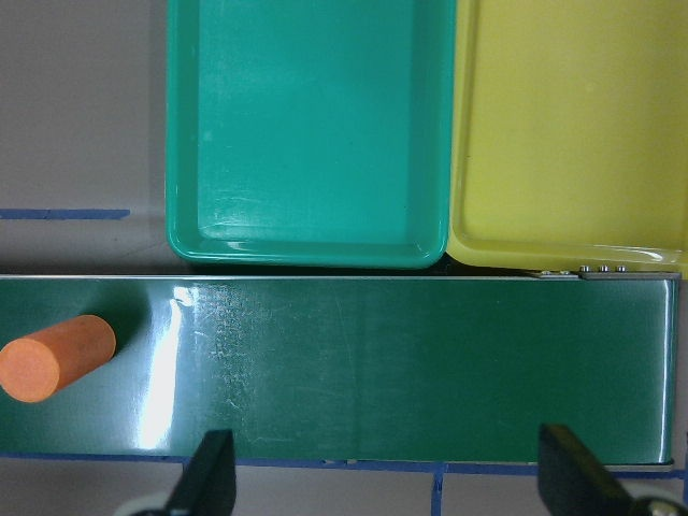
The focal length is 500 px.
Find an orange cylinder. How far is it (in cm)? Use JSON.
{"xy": [48, 359], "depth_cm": 34.5}
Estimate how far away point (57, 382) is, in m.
0.344
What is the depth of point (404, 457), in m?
0.405
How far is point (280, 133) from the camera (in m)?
0.459
